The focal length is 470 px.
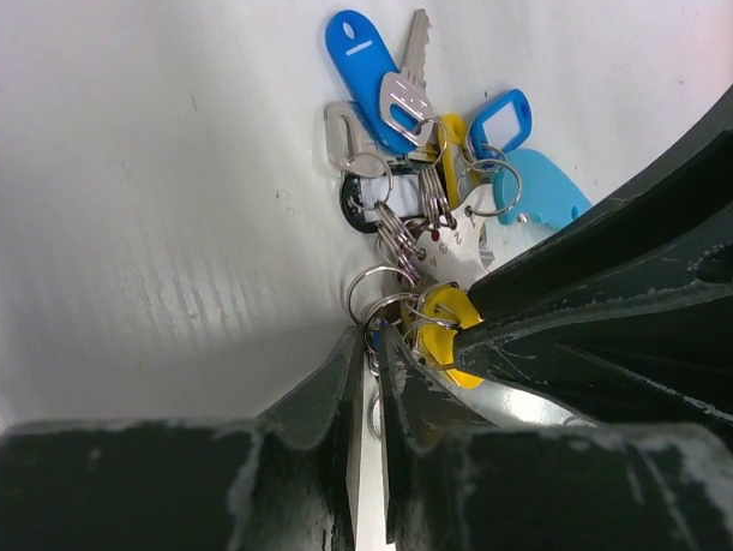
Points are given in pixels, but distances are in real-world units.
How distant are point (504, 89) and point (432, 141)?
58mm

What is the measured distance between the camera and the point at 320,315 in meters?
0.14

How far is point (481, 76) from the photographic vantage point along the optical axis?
18.9 centimetres

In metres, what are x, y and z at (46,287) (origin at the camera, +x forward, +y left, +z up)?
(0.102, 0.070, -0.003)

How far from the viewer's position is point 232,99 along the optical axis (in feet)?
0.42

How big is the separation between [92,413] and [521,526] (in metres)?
0.11

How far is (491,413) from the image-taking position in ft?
0.63

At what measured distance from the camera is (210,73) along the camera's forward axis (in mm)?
124

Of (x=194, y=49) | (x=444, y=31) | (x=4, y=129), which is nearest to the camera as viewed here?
(x=4, y=129)

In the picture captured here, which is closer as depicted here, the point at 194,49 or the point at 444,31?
the point at 194,49

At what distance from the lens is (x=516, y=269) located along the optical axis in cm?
13.8

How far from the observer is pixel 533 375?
0.13 meters

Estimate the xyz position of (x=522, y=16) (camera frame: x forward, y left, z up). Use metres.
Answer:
(0.206, -0.070, 0.116)

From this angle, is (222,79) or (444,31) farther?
(444,31)

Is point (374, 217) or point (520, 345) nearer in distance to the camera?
point (520, 345)

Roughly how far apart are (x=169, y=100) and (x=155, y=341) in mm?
60

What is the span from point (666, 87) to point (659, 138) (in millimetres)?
39

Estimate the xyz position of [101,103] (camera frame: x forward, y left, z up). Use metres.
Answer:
(0.109, 0.061, 0.040)

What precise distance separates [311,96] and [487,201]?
0.08 m

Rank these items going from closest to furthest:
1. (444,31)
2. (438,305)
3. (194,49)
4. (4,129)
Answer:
(4,129) < (194,49) < (438,305) < (444,31)

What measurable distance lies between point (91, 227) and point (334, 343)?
0.241ft

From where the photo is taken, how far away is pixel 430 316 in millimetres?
144

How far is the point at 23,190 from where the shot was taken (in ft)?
0.33
